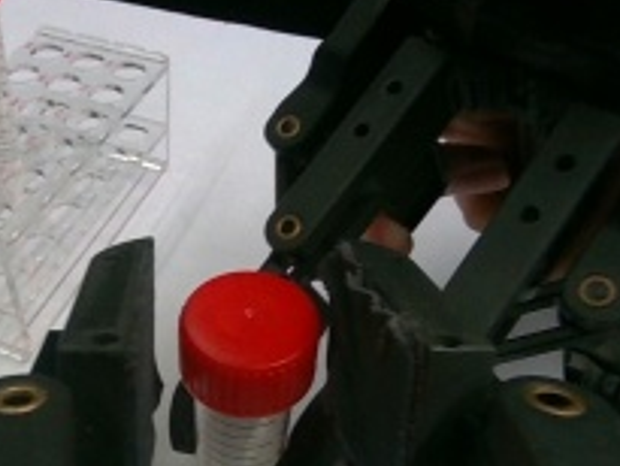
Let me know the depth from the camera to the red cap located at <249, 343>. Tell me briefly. That's 9.2 cm.
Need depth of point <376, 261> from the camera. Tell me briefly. It's roughly 9.6 cm from the lens.
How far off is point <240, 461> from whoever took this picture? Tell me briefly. Close to 10.8 cm.
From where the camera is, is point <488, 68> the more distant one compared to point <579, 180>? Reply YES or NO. YES.
